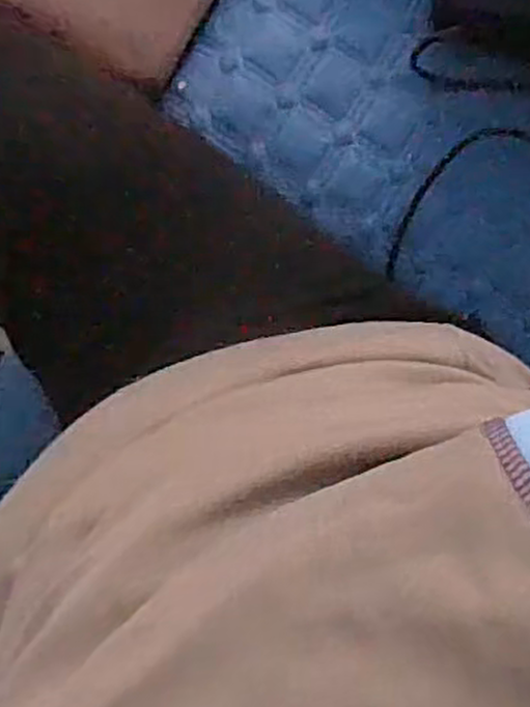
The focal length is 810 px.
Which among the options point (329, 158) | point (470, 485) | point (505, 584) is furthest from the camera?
point (329, 158)

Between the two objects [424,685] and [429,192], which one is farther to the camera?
[429,192]

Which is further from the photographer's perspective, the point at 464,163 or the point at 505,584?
the point at 464,163

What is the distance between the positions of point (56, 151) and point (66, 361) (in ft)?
0.467

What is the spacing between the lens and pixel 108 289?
0.573 m

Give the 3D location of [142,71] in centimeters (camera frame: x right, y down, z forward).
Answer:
(-8.6, -20.1, 56.5)

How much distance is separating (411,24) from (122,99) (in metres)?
0.210

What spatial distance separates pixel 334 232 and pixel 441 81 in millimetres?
132

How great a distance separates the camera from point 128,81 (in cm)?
56.4

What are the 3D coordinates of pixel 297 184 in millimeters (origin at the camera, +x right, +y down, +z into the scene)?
(23, -122, 565)

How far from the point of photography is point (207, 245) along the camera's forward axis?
0.574m

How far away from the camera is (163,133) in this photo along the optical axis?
56.9 cm

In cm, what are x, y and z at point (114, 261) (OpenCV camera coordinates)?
(-10.2, -6.6, 57.2)

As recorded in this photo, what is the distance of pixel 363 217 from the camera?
1.866 ft

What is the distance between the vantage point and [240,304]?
571 millimetres

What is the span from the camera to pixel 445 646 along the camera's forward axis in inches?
7.58

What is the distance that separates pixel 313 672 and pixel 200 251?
395mm

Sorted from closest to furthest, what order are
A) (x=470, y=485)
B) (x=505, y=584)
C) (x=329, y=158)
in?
(x=505, y=584), (x=470, y=485), (x=329, y=158)

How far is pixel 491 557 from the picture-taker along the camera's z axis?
196 millimetres

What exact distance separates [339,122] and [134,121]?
5.67 inches

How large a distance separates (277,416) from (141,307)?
0.796ft

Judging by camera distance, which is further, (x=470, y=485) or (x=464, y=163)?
(x=464, y=163)

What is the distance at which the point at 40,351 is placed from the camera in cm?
56.4
